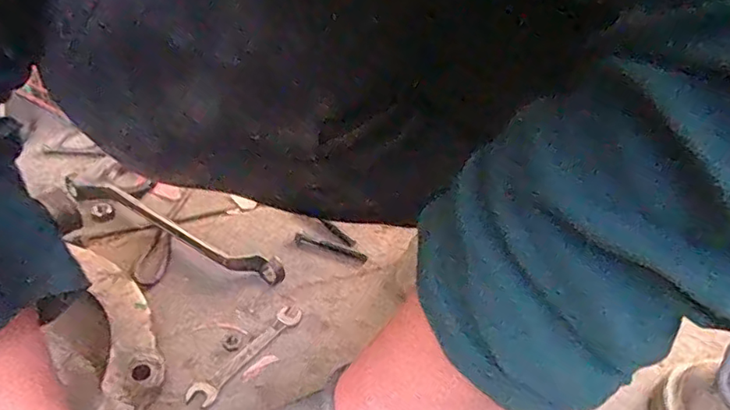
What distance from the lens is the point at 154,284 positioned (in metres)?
0.621

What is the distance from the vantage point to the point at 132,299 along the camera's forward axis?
59.0cm

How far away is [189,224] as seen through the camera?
713 millimetres

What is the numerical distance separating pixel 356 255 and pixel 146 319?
10.02 inches

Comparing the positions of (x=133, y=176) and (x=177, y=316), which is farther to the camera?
(x=133, y=176)

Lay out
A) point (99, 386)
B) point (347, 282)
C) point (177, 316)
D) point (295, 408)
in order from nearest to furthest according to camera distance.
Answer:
point (295, 408), point (99, 386), point (177, 316), point (347, 282)

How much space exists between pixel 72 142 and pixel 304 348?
0.490 metres

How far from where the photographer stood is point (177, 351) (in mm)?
565

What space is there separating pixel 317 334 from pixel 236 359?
0.290ft

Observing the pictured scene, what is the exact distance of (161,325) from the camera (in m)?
0.583

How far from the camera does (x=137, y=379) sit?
518 millimetres

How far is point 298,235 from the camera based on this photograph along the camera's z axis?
69.6 centimetres

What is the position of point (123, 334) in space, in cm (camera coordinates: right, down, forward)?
(-24.0, 12.9, 54.9)

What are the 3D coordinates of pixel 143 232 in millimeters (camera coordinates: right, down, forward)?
(-276, 34, 686)

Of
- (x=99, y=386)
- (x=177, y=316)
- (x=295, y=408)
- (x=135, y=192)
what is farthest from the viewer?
(x=135, y=192)

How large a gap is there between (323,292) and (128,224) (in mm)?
267

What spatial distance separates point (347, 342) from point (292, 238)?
0.537ft

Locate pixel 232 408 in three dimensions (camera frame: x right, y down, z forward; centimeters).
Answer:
(-12.5, 19.3, 52.3)

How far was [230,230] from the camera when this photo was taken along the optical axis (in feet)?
2.306

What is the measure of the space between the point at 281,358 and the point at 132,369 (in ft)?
0.466

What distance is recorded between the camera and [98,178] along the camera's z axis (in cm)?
74.2

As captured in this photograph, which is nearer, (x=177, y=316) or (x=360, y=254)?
(x=177, y=316)

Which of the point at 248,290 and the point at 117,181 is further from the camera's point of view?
the point at 117,181
